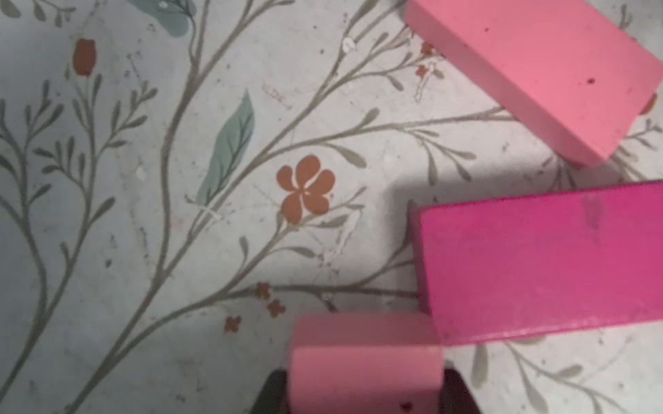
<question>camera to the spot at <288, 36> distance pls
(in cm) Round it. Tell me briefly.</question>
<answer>The distance from the camera to the spot at <288, 36> is 12 cm.</answer>
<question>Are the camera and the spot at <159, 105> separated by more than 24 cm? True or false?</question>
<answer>False</answer>
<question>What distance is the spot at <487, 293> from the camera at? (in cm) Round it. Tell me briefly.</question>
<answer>From where the picture was taken, the spot at <487, 293> is about 10 cm away.</answer>
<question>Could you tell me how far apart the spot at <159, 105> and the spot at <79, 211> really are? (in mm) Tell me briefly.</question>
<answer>Between the spot at <159, 105> and the spot at <79, 211>, the distance is 31 mm.</answer>
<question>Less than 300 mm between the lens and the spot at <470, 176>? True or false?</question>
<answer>True</answer>
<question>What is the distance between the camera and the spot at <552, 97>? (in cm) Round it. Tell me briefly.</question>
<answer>The spot at <552, 97> lies at roughly 10 cm from the camera.</answer>
